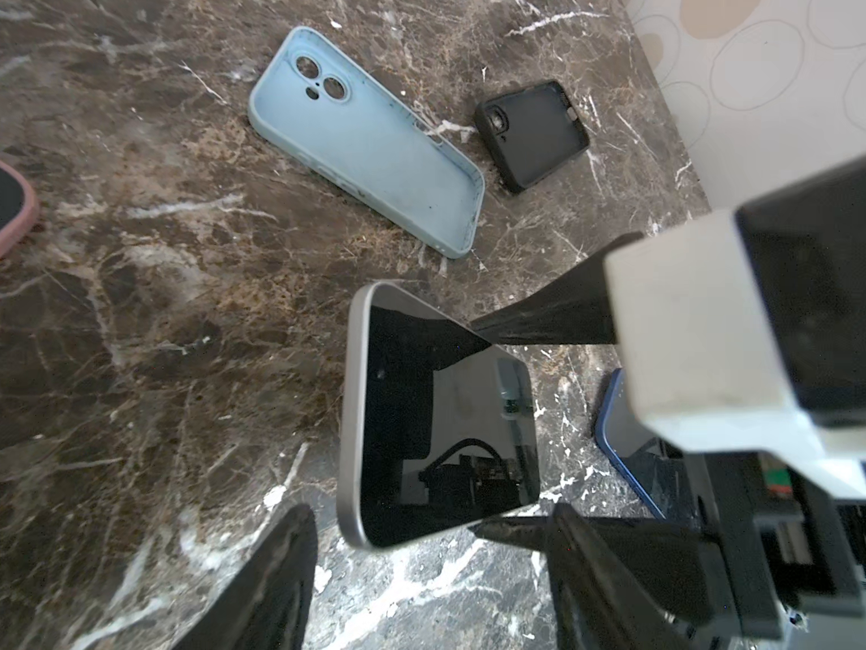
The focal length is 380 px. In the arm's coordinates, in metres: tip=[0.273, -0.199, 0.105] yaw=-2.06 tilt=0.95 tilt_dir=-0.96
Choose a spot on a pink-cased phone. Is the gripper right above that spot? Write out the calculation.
Pink-cased phone: pixel (0, 243)
Going straight down, the gripper lands at: (403, 523)
Offset right in the image: about -0.119 m
Offset up in the image: about 0.083 m
Image right, in the arm's axes = (cos(yaw), sin(yaw)) = (cos(-2.06), sin(-2.06)) = (-0.470, -0.883)
Image up, in the arm's axes = (-sin(yaw), cos(yaw)) = (0.883, -0.470)
Move = offset right * image right + offset up * image up = -0.119 * (-0.470, -0.883) + 0.083 * (0.883, -0.470) = (0.129, 0.066) m
Goal = tip + move = (0.273, -0.199) + (0.129, 0.066) = (0.402, -0.133) m
Distance to move = sqrt(0.129^2 + 0.066^2) = 0.145 m
Lined up (within 0.02 m)? 0.145 >= 0.02, so no
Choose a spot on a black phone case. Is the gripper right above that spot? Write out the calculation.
Black phone case: pixel (543, 136)
Going straight down, the gripper lands at: (403, 523)
Offset right in the image: about 0.182 m
Offset up in the image: about 0.273 m
Image right, in the arm's axes = (cos(yaw), sin(yaw)) = (cos(-2.06), sin(-2.06)) = (-0.470, -0.883)
Image up, in the arm's axes = (-sin(yaw), cos(yaw)) = (0.883, -0.470)
Move = offset right * image right + offset up * image up = 0.182 * (-0.470, -0.883) + 0.273 * (0.883, -0.470) = (0.156, -0.289) m
Goal = tip + move = (0.273, -0.199) + (0.156, -0.289) = (0.429, -0.488) m
Distance to move = sqrt(0.156^2 + (-0.289)^2) = 0.328 m
Lined up (within 0.02 m)? 0.328 >= 0.02, so no
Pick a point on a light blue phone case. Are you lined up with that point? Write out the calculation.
Light blue phone case: pixel (358, 139)
Going straight down, the gripper lands at: (403, 523)
Offset right in the image: about 0.009 m, after correcting for the viewing angle (in raw pixels, the point is left of the landing spot)
Offset up in the image: about 0.189 m
Image right, in the arm's axes = (cos(yaw), sin(yaw)) = (cos(-2.06), sin(-2.06)) = (-0.470, -0.883)
Image up, in the arm's axes = (-sin(yaw), cos(yaw)) = (0.883, -0.470)
Move = offset right * image right + offset up * image up = 0.009 * (-0.470, -0.883) + 0.189 * (0.883, -0.470) = (0.163, -0.097) m
Goal = tip + move = (0.273, -0.199) + (0.163, -0.097) = (0.436, -0.296) m
Distance to move = sqrt(0.163^2 + (-0.097)^2) = 0.190 m
Lined up (within 0.02 m)? 0.190 >= 0.02, so no
